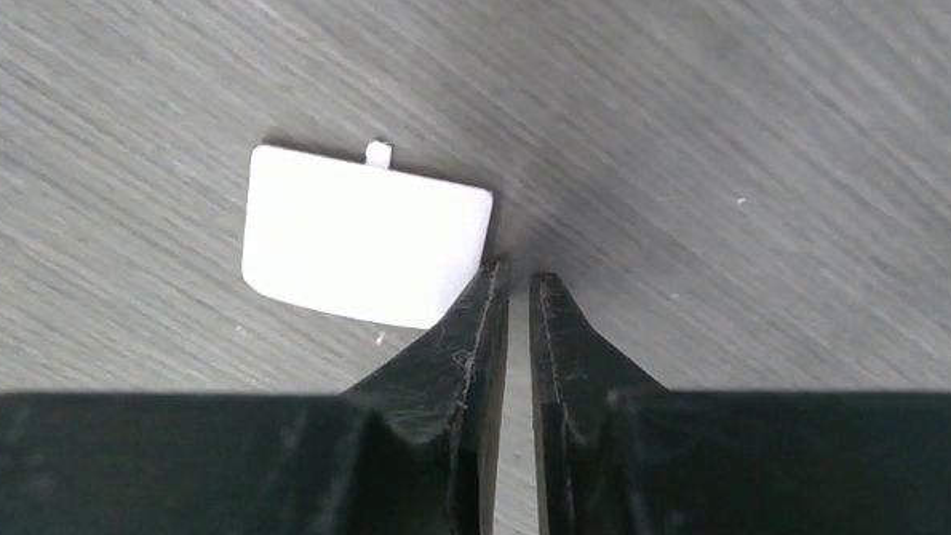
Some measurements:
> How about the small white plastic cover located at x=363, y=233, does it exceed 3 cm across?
yes
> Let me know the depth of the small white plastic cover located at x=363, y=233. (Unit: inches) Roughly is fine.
Looks like 6 in.
